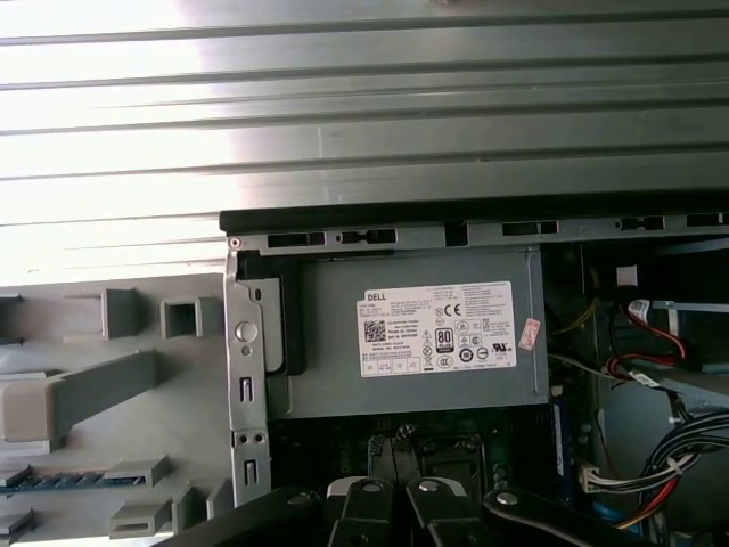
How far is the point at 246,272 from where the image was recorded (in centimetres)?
21.1

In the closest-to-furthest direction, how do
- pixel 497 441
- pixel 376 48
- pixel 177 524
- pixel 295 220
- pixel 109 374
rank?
pixel 295 220 < pixel 109 374 < pixel 177 524 < pixel 497 441 < pixel 376 48

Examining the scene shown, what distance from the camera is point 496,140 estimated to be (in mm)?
386

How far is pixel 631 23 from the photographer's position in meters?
0.391

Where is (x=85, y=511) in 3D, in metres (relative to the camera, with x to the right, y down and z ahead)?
(-0.226, 0.189, 0.364)

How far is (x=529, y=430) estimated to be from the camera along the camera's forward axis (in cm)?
35.8

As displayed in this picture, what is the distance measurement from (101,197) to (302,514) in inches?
14.65

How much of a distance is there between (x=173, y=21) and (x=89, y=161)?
5.52 inches

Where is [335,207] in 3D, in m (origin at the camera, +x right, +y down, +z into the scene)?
(-0.013, -0.033, 0.211)

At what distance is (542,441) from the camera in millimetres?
353

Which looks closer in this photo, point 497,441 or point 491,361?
point 491,361

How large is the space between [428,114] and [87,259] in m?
0.314

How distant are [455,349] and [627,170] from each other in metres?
0.276

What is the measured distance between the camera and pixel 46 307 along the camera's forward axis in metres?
0.369

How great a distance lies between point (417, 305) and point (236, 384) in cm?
9.3

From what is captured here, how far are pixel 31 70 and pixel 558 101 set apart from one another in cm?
45.3

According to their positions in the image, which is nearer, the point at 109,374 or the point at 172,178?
the point at 109,374

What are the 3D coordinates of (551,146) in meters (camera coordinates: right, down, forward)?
(0.162, -0.114, 0.386)

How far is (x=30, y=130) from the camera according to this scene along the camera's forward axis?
0.380m

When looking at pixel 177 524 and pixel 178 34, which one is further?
pixel 178 34

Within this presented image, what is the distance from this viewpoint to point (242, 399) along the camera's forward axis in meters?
0.207

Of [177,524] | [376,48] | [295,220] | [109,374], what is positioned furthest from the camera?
[376,48]

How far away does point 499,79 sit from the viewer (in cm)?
38.7
